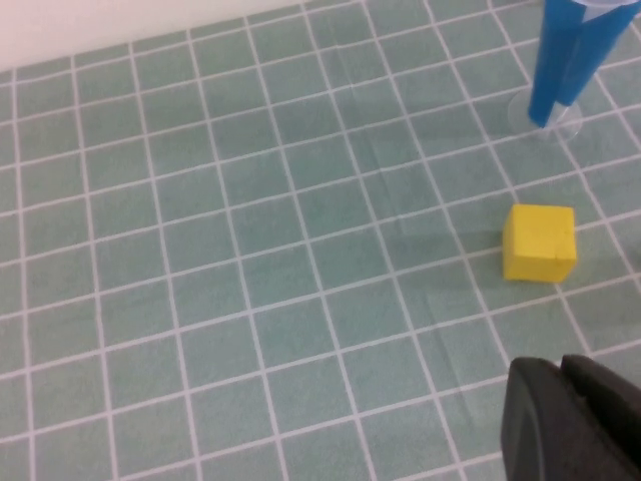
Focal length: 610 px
- What's the actual width across the yellow cube?
[1] 1.6 cm
[2] 4.5 cm
[3] 2.7 cm
[4] 1.0 cm
- 2
- Could you tell me how far apart the dark blue cone at pixel [570, 55] and the yellow cube at pixel [540, 244] really are?
[1] 101.5 cm
[2] 49.3 cm
[3] 11.6 cm
[4] 23.9 cm
- 3
- What is the depth value of the yellow cube?
[1] 19.9 cm
[2] 10.6 cm
[3] 37.5 cm
- 3
- Range to the dark blue cone?
[1] 10.4 cm
[2] 19.7 cm
[3] 37.4 cm
[4] 70.9 cm
- 3
